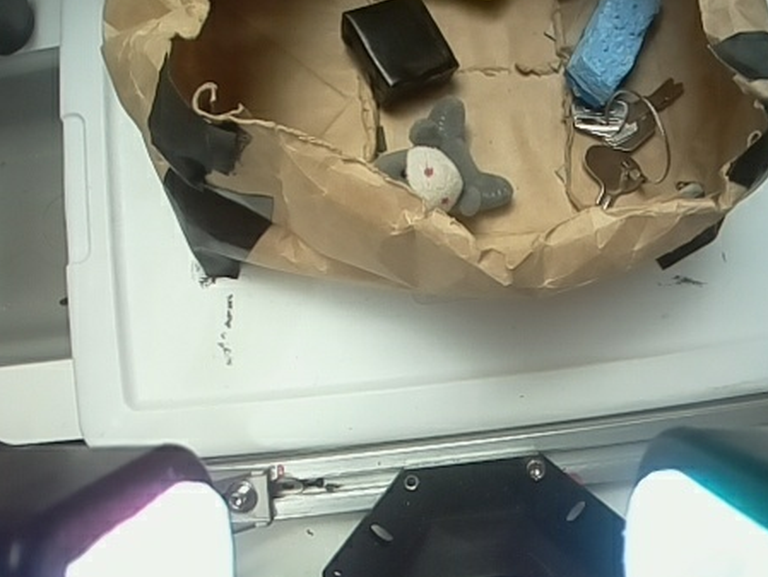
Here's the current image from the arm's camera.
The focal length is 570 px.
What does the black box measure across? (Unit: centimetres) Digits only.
4.0
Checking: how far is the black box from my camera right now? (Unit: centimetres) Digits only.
27.3
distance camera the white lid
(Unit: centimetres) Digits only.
28.7
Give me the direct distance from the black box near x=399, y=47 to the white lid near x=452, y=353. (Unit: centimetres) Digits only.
15.4
